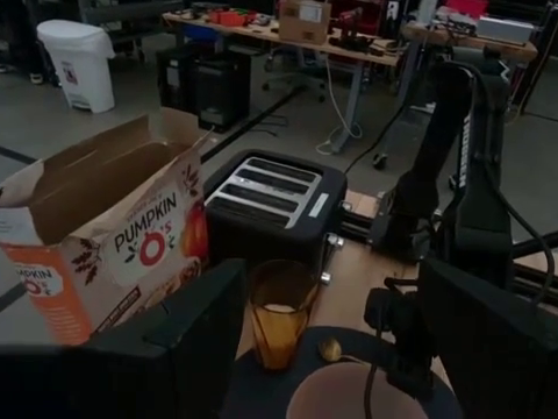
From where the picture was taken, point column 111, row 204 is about 43.7 cm away.
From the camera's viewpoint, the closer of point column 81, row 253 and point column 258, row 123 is point column 81, row 253.
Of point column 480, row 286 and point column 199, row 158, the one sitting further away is point column 199, row 158.
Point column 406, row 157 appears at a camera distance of 301.7 cm.
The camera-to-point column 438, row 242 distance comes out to 44.1 cm.
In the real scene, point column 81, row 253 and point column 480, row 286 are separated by 33.9 cm, point to point.
